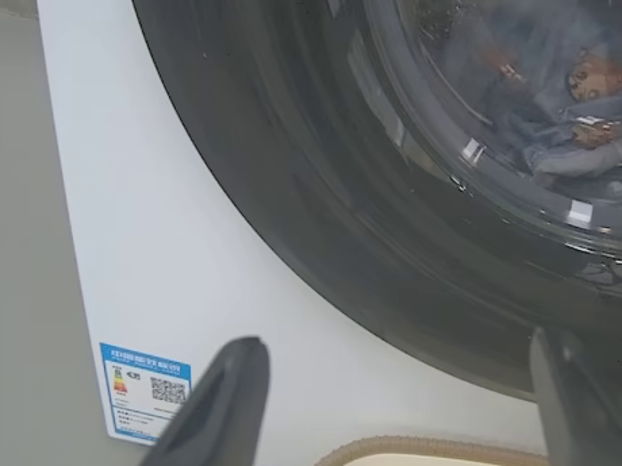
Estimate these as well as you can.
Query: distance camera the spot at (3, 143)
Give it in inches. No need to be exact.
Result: 32
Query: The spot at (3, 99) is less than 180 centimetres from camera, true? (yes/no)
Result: Yes.
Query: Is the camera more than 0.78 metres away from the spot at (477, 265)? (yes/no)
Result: No.
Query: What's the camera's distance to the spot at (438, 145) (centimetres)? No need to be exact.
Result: 33
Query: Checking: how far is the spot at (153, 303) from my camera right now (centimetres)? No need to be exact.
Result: 43
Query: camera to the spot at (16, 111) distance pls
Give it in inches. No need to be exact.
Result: 34
